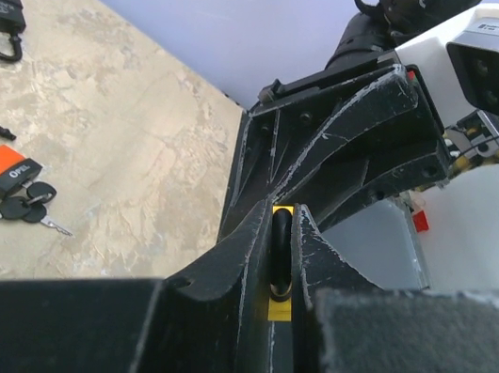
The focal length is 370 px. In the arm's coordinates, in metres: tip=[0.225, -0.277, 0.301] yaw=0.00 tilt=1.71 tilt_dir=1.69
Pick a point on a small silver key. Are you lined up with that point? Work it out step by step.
Small silver key: at (38, 213)
Spot straight below the gripper: below the image
Error right in the image ≈ -0.078 m
Error up in the image ≈ 0.144 m
Image right, in the arm's axes = (cos(yaw), sin(yaw)) = (cos(0.00), sin(0.00)) = (1.000, 0.000)
Image up, in the arm's axes = (-sin(yaw), cos(yaw)) = (0.000, 1.000)
Move = error right · image right + error up · image up = -0.078 · (1.000, 0.000) + 0.144 · (0.000, 1.000) = (-0.078, 0.144) m
Goal = tip + move = (0.225, -0.277) + (-0.078, 0.144) = (0.147, -0.133) m
Distance to move = √((-0.078)² + 0.144²) = 0.164 m
Lined up (within 0.02 m)? 0.164 ≥ 0.02, so no
